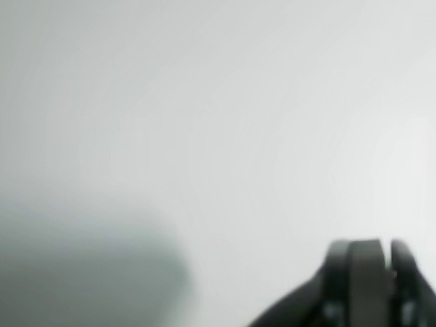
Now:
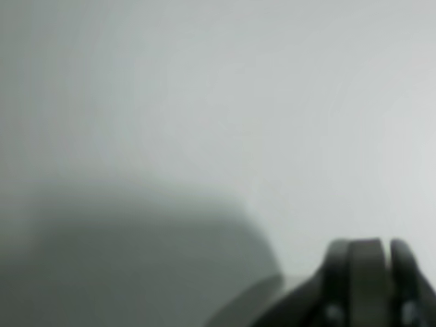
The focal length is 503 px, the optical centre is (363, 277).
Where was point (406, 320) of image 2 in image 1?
on the gripper
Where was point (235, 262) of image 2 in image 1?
out of view
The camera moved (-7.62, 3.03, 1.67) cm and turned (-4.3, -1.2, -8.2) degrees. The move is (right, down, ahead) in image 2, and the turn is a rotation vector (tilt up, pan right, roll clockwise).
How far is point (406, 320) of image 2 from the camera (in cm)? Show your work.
In image 1: it moves with the camera, so can't triangulate
Depth ≈ 9.0 cm
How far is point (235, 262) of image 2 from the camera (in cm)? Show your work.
In image 1: out of view, so can't triangulate
Depth ≈ 14.1 cm
